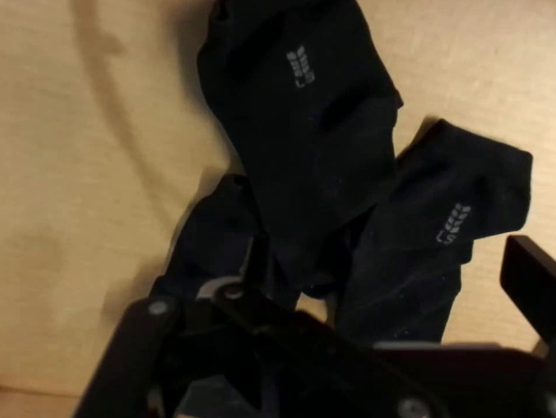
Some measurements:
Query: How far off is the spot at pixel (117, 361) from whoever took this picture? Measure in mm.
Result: approx. 91 mm
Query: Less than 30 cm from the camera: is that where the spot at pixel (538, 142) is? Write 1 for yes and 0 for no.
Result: 1
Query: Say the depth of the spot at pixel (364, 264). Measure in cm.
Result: approx. 24.2 cm
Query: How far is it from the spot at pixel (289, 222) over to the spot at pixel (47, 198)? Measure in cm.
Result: approx. 12.9 cm
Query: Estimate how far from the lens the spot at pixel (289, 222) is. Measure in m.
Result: approx. 0.235 m
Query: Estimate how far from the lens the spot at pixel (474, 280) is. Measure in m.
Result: approx. 0.267 m
